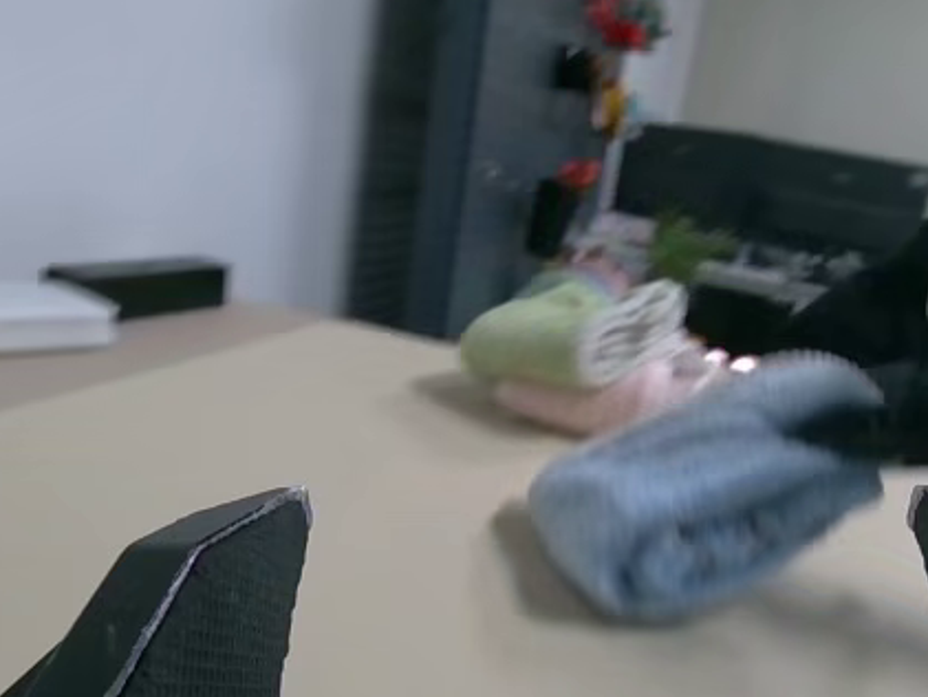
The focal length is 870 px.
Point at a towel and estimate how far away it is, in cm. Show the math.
Pixel: (680, 510)
Endpoints: (682, 408), (763, 577)
Size in the image = sqrt((763 - 682)**2 + (577 - 408)**2) = 187 px
Real size ~ 8.0 cm
Distance from the camera = focal length * real size / size in the image = 870 * 8.0 / 187 = 37.2 cm
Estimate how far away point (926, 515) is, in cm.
9.9
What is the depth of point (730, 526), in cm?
35.9
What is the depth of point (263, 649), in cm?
8.6
